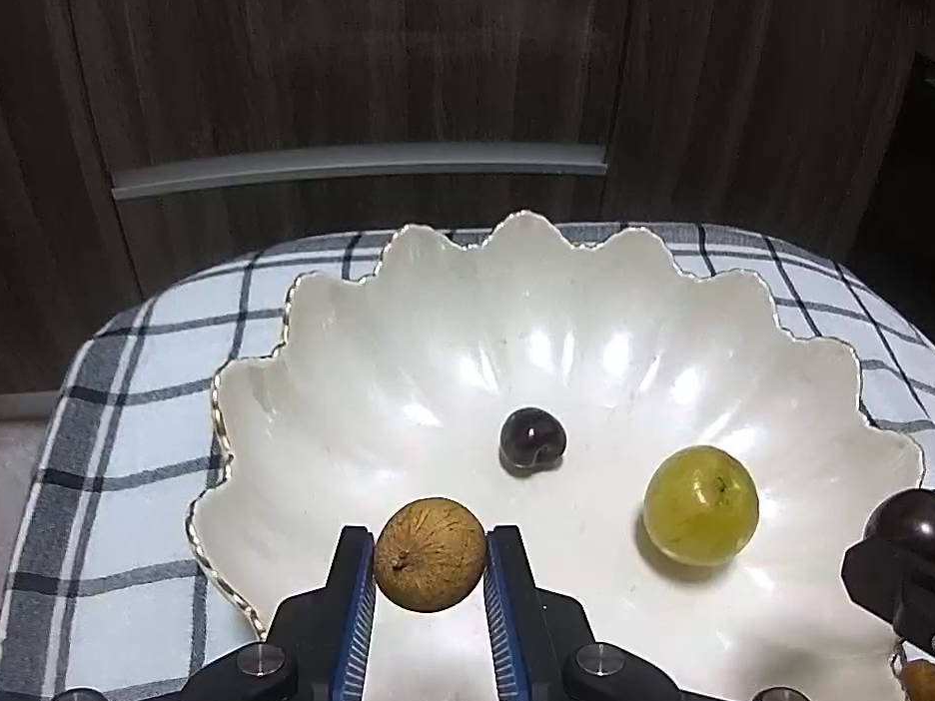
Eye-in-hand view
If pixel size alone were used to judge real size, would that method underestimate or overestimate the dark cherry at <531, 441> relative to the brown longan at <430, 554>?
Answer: underestimate
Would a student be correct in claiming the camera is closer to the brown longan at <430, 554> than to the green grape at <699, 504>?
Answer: yes
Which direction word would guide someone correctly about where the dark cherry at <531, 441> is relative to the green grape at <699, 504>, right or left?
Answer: left
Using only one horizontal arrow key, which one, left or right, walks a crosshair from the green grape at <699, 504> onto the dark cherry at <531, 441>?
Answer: left
